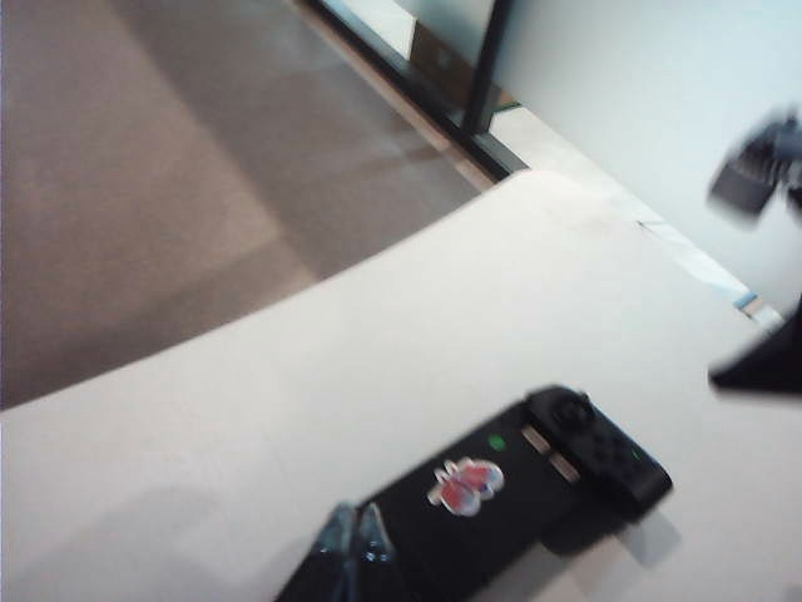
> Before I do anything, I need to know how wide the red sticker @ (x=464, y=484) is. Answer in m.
0.04 metres.
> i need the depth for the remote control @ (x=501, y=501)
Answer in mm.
349 millimetres.
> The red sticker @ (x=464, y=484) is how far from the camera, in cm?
35 centimetres.
